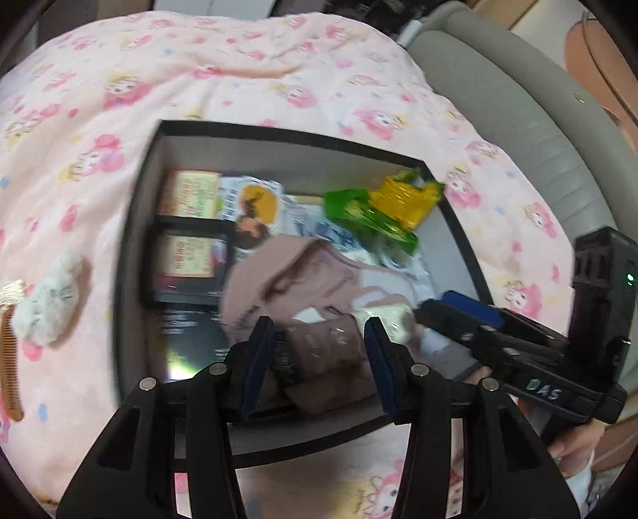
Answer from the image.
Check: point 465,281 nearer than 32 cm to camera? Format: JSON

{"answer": true}

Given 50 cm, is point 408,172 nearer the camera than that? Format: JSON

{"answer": true}

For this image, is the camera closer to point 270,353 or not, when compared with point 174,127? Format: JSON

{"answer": true}

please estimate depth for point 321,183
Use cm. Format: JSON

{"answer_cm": 26}

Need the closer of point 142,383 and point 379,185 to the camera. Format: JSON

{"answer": "point 142,383"}

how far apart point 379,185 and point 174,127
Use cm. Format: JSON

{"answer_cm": 23}

